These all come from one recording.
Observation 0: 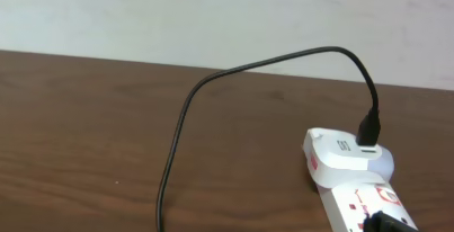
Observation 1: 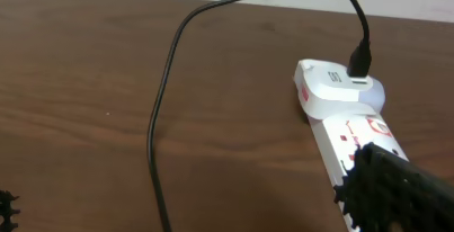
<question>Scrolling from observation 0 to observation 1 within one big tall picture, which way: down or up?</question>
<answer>Down.</answer>
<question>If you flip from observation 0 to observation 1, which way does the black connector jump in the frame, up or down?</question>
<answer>Up.</answer>
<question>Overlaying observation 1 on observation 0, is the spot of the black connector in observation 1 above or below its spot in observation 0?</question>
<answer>Above.</answer>
